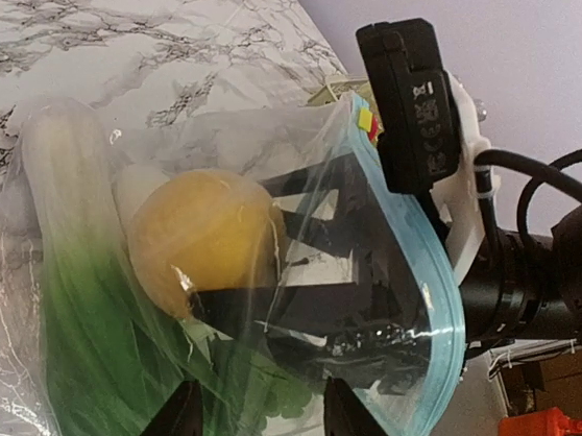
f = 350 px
how wide the yellow-orange round fruit at [198, 236] is in meters?
Looks like 0.071 m.
Estimate how far the green leafy vegetable at [92, 331] lies from the yellow-orange round fruit at [198, 236] in the physical scene. Give it in meters.
~0.079 m
depth from camera for the green leafy vegetable at [92, 331]
Give it in meters.
Roughly 0.155 m.
